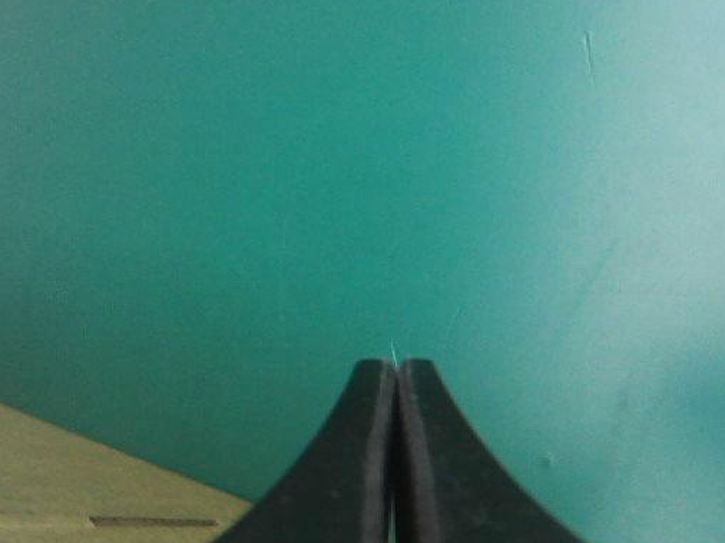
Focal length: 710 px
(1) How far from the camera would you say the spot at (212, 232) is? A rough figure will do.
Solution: It's roughly 37 cm from the lens.
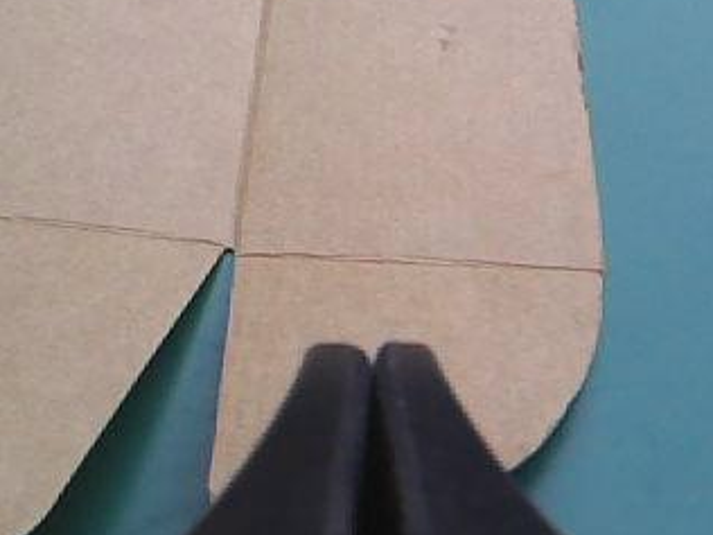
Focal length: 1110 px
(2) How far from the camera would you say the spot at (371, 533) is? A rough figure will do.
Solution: It's roughly 10 cm from the lens.
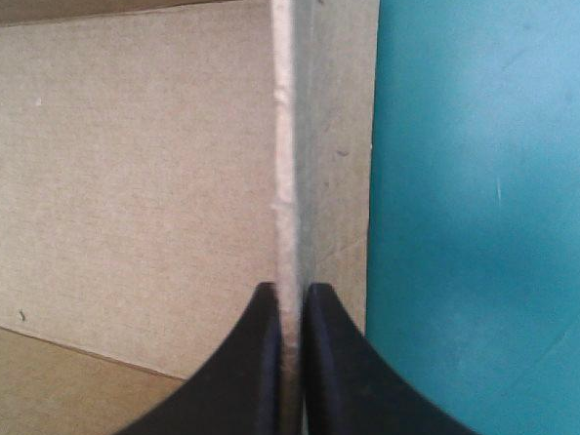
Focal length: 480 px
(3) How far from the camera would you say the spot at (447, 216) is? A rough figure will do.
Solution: It's roughly 18 cm from the lens.
